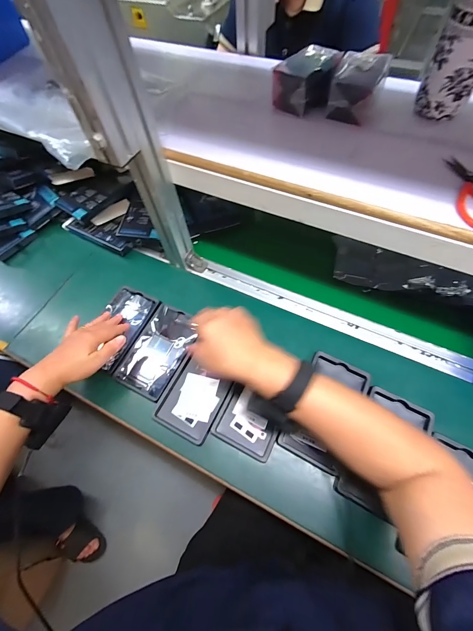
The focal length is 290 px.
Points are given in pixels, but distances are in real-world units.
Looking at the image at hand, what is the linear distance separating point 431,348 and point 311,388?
295 mm

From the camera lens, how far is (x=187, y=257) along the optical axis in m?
0.566

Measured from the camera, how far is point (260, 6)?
1.570 feet

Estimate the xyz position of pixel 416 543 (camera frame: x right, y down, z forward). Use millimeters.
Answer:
(158, 200, 252)

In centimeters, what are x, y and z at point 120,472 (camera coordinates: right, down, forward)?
(-43.5, 59.2, 107.9)

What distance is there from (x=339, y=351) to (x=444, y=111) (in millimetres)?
372

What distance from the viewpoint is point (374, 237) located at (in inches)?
21.94

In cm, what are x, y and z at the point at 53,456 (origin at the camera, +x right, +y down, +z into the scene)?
(-64.9, 50.0, 101.6)

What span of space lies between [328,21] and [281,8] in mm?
139

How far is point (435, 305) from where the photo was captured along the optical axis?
517mm

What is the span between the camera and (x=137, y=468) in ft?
3.593

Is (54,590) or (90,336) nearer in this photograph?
(90,336)

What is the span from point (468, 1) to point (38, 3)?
1.392 feet

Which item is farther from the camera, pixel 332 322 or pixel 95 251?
pixel 95 251

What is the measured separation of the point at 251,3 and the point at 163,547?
1434 mm

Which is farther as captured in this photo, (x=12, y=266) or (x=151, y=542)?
(x=151, y=542)

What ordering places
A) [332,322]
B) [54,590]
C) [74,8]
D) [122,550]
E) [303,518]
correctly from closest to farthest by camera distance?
[74,8], [303,518], [332,322], [54,590], [122,550]

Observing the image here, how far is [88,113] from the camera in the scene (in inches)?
12.01

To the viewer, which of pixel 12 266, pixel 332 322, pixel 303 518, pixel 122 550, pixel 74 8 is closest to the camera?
pixel 74 8

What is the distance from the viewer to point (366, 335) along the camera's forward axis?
0.507m

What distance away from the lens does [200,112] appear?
0.451 meters

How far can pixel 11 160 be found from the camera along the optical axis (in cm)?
63.9

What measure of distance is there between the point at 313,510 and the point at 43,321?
1.852 ft
